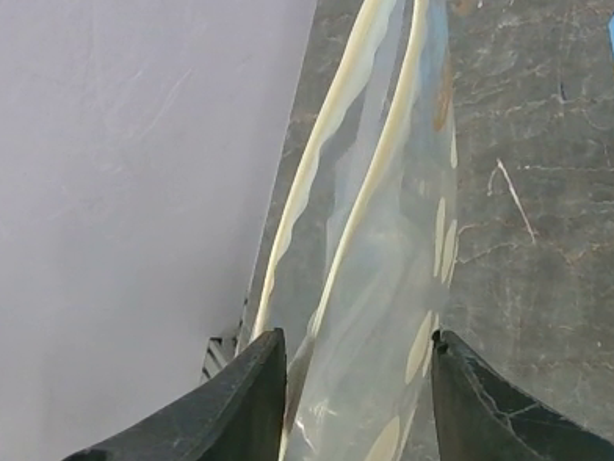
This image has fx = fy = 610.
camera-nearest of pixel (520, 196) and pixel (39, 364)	pixel (520, 196)
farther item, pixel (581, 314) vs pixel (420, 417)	pixel (420, 417)
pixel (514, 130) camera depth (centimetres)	39.5
